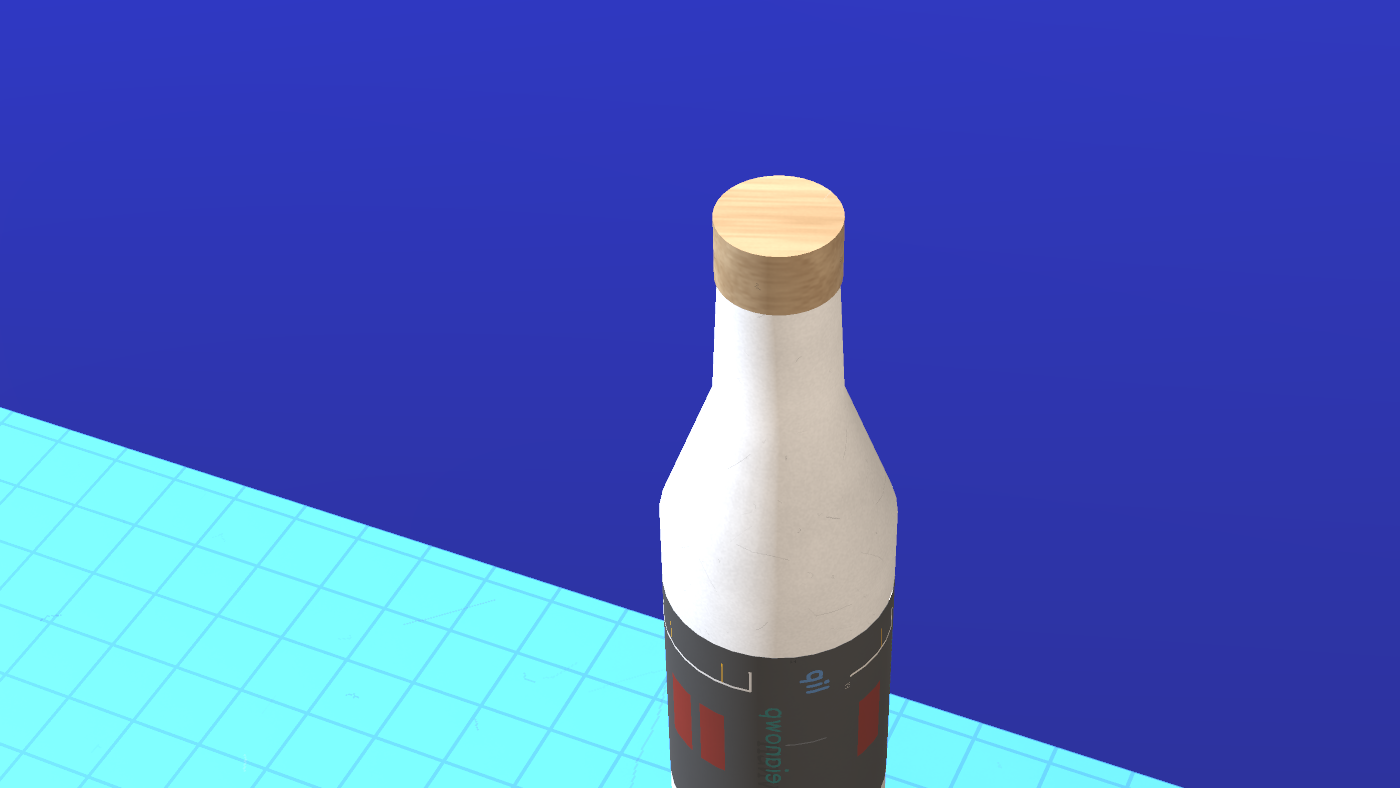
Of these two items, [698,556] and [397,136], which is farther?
[397,136]

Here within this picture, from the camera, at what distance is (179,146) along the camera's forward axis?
1.271 metres

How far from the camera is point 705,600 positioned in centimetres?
61.0

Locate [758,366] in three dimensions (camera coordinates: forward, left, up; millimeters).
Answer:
(571, -14, 6)

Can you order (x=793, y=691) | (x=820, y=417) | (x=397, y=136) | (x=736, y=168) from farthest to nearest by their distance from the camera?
(x=397, y=136)
(x=736, y=168)
(x=793, y=691)
(x=820, y=417)

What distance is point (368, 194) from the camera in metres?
1.234

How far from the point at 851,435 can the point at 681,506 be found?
0.046 m

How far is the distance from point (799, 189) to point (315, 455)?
33.87 inches

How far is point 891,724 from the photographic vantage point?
74.8cm

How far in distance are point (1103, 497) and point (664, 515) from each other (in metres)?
0.571

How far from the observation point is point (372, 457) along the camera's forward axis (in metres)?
1.367

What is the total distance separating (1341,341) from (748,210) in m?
0.543

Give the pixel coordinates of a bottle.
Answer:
(778, 522)

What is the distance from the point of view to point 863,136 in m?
1.076

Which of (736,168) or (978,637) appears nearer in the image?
(736,168)

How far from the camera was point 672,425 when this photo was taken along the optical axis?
1.247m

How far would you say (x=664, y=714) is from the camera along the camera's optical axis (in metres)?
0.752

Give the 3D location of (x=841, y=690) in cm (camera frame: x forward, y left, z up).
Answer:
(62.9, -3.6, -7.6)
